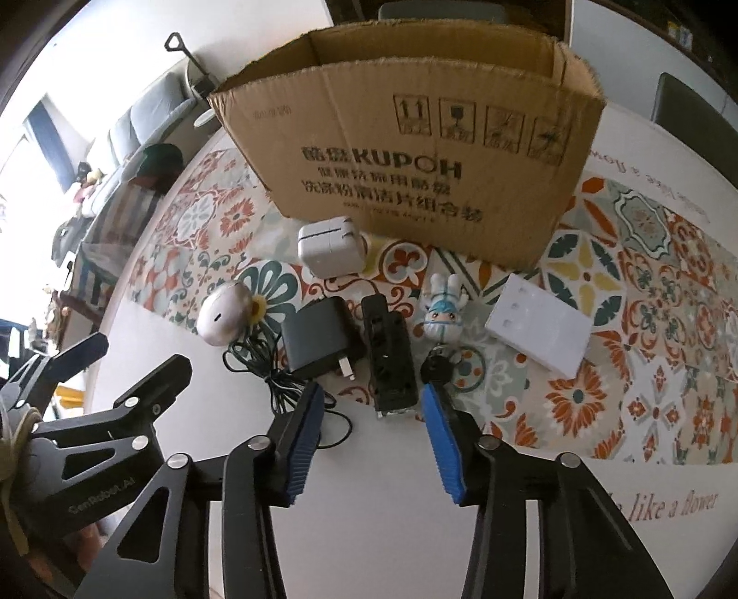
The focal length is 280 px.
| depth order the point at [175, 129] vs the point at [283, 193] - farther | point at [175, 129] |
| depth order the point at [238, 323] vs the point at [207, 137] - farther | point at [207, 137] |
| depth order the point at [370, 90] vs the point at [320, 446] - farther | point at [320, 446] |
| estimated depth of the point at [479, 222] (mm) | 164 |
